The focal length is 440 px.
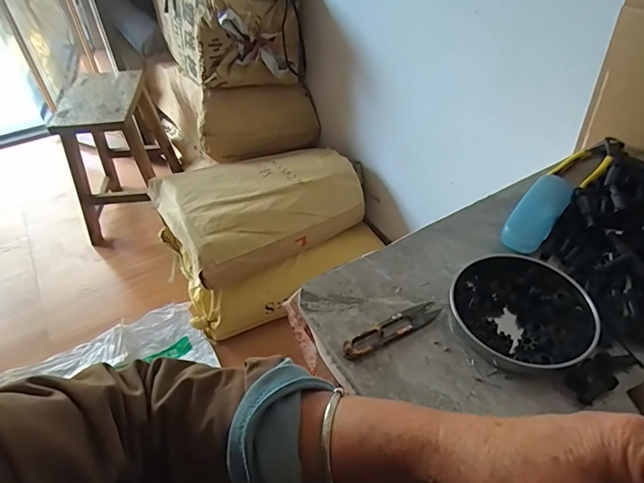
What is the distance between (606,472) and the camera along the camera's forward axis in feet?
0.573

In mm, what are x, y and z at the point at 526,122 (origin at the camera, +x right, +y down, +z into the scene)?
(774, -450, 1658)

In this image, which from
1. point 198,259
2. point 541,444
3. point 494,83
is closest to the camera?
point 541,444

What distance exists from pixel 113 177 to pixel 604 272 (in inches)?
79.38

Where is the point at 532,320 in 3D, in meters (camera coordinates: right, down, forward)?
(0.218, 0.081, 0.453)

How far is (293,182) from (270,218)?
154mm

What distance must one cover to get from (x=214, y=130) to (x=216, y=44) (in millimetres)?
258

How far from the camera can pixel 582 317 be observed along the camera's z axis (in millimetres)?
450

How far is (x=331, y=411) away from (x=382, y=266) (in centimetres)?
30.1

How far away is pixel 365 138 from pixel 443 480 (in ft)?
5.511

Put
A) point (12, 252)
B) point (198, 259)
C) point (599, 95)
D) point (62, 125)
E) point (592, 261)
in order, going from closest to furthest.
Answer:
1. point (592, 261)
2. point (599, 95)
3. point (198, 259)
4. point (62, 125)
5. point (12, 252)

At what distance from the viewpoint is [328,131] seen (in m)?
1.761

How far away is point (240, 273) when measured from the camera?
1.271m

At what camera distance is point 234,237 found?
124.9cm

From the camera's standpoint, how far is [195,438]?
25.1 cm

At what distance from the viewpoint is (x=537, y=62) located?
1554mm

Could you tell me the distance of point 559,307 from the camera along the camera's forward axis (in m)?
0.459

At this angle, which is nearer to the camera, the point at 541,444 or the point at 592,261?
the point at 541,444

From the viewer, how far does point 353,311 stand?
481mm

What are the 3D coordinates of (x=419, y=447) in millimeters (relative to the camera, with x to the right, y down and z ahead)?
(47, 99, 211)

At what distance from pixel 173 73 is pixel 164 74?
149 millimetres

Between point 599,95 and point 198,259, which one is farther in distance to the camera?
point 198,259

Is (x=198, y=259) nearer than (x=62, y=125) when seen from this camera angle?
Yes
